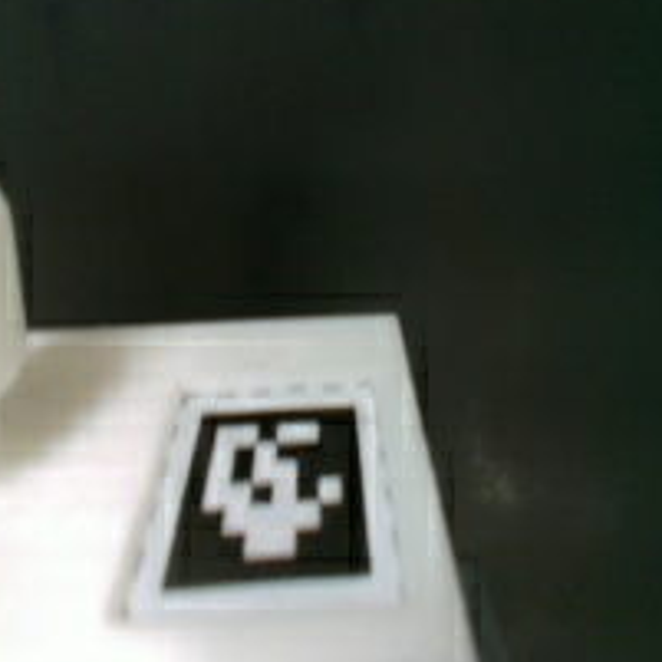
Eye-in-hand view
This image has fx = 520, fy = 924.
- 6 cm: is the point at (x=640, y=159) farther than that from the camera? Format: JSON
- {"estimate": true}
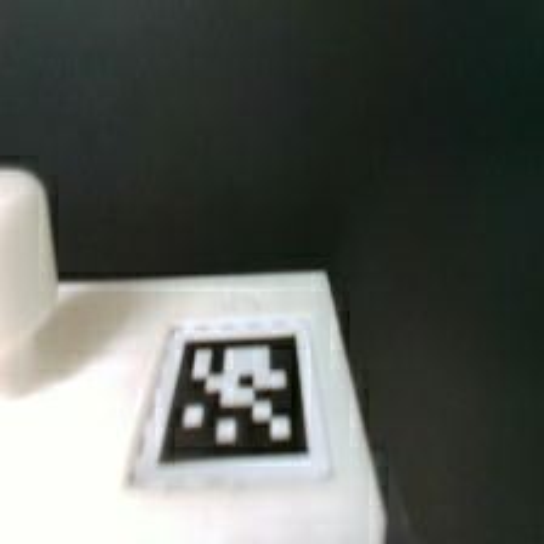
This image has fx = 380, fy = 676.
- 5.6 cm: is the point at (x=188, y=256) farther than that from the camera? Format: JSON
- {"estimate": true}
